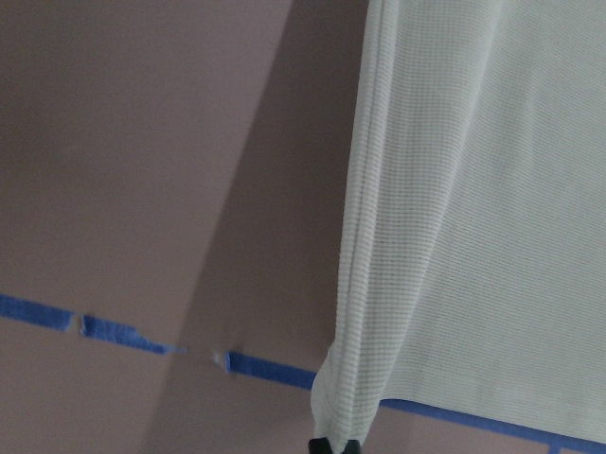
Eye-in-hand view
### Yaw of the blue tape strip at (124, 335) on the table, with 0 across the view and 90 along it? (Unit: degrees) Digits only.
20

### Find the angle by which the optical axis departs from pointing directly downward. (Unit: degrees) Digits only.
15

